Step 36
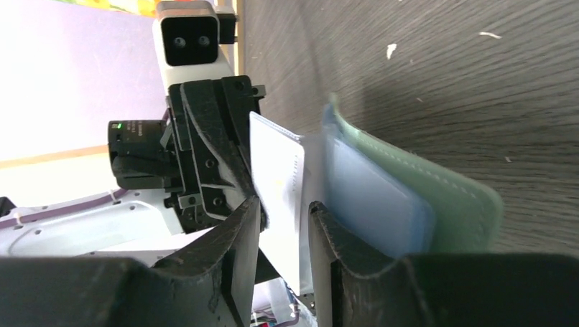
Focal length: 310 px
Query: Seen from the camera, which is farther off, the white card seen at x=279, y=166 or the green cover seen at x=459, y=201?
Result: Farther: the white card
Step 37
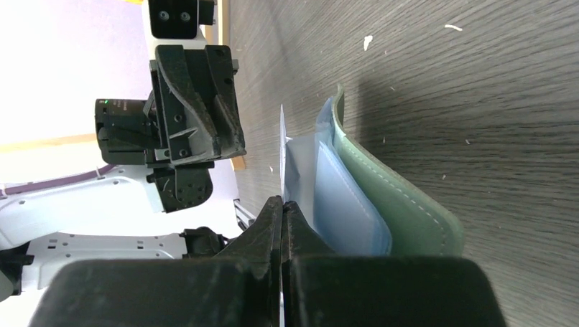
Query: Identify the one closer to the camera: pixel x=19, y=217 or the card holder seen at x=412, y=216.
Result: The card holder seen at x=412, y=216, by the look of it.
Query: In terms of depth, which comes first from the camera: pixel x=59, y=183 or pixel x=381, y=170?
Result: It looks like pixel x=381, y=170 is nearer.
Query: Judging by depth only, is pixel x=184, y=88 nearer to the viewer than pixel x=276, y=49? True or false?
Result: true
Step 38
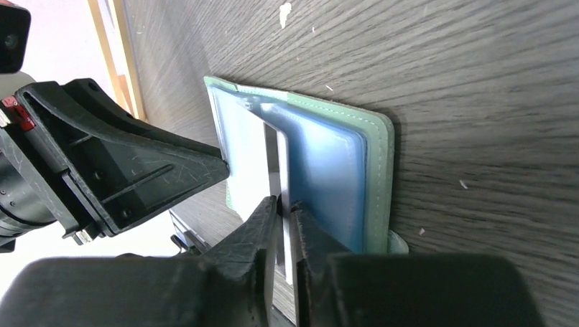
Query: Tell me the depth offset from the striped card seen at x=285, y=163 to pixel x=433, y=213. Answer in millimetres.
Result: Roughly -42 millimetres.
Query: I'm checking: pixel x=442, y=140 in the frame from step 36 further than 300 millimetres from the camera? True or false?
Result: false
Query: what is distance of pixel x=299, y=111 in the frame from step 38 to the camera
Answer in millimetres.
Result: Roughly 127 millimetres from the viewpoint.
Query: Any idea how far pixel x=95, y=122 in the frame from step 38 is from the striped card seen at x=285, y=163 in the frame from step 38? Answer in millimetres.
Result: Somewhere around 129 millimetres.
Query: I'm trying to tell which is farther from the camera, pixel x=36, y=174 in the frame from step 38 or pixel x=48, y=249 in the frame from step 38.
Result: That's pixel x=48, y=249 in the frame from step 38.
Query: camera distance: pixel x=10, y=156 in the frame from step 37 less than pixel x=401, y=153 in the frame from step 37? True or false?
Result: false
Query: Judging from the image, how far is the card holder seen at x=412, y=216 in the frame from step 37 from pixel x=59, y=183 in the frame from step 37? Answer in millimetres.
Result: About 387 millimetres, straight-line.
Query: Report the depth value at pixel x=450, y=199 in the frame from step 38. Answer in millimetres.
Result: It's roughly 85 millimetres from the lens.
